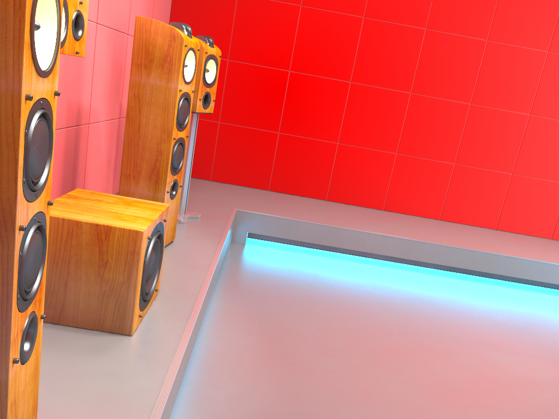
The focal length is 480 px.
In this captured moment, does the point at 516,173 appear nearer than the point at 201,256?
No

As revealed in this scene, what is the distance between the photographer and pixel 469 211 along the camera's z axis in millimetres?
4168

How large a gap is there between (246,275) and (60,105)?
1.36 metres

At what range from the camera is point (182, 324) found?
5.55ft

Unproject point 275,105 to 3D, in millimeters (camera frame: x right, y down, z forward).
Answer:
(-33, -850, 3957)

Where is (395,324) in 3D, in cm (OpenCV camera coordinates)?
(62, 62, 258)

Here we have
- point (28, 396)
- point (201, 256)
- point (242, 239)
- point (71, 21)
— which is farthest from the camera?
point (242, 239)

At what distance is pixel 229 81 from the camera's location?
3910mm

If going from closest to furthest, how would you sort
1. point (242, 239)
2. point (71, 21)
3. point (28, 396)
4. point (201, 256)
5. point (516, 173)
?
point (28, 396), point (71, 21), point (201, 256), point (242, 239), point (516, 173)

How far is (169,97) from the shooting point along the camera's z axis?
213 cm

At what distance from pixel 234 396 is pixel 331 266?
165cm

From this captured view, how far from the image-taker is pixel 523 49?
3848 millimetres

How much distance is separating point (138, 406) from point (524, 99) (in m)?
3.85

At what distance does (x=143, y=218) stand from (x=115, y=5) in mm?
1576

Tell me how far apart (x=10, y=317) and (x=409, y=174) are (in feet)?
12.0

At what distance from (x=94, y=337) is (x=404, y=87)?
3.20 meters

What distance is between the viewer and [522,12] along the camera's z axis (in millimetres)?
3783

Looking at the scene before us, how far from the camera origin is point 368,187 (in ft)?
13.5

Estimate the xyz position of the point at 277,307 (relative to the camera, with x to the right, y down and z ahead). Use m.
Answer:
(-0.01, 0.51, 2.53)

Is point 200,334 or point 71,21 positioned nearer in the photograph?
point 71,21

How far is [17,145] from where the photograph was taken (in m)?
0.75

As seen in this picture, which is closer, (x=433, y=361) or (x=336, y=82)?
(x=433, y=361)

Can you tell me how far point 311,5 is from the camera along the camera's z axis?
3772 millimetres
